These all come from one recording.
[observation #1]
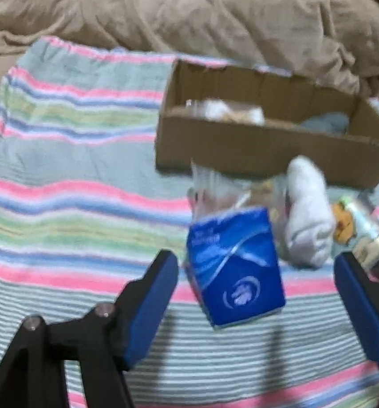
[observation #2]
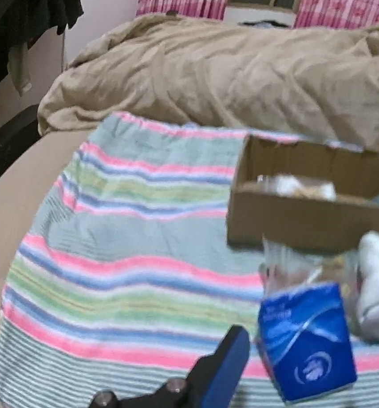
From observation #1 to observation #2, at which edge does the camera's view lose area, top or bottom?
Bottom
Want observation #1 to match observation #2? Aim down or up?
Up
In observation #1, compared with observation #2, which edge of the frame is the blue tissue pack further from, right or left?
Right
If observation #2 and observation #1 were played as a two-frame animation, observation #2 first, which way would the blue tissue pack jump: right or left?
Left
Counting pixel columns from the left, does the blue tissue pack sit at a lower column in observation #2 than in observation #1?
No
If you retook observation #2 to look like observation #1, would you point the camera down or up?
Down
